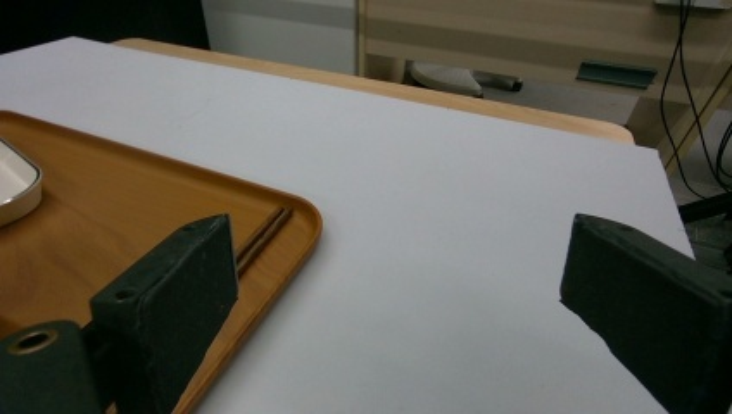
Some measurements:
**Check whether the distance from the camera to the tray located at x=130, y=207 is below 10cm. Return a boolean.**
False

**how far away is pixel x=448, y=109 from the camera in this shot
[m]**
About 0.406m from the camera.

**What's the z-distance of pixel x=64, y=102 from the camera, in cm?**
About 40.1cm from the camera.

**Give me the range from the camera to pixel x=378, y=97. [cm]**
Roughly 42.7cm from the viewpoint.

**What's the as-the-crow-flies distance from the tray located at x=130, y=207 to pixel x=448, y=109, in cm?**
I get 31.2cm.

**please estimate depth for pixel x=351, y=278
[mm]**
220mm.

